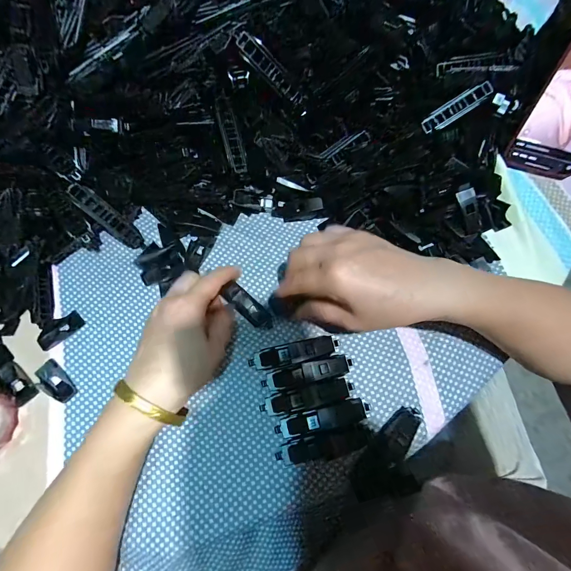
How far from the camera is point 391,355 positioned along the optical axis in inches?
11.67

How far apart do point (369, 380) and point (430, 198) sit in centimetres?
17.8

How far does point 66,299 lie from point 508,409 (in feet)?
2.171

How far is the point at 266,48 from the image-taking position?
0.954 feet

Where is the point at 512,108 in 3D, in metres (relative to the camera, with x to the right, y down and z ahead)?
(0.235, -0.183, 0.336)

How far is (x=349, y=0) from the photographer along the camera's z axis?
0.291 metres

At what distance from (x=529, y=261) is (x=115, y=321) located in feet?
1.346

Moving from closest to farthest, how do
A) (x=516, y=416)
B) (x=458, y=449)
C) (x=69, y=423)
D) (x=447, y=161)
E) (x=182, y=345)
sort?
(x=182, y=345), (x=69, y=423), (x=447, y=161), (x=458, y=449), (x=516, y=416)

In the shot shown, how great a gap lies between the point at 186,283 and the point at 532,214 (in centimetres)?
35.2

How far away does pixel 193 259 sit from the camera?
324 mm

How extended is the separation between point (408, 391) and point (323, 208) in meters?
0.191

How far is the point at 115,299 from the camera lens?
316 millimetres

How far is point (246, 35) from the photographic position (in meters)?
0.282

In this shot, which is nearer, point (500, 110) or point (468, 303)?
point (468, 303)

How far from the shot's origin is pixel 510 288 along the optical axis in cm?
25.1

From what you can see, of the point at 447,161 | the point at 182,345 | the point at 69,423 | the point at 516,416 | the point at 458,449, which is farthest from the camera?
the point at 516,416

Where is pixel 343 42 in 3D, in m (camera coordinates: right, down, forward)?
(0.055, -0.230, 0.307)

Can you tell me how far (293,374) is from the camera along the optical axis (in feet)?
0.934

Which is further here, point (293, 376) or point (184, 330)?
point (293, 376)

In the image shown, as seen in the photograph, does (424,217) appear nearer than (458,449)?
Yes

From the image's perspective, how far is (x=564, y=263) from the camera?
0.323 meters

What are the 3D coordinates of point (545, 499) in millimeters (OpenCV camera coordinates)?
(211, 173, 263)

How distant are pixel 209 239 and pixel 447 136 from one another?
26.8 cm
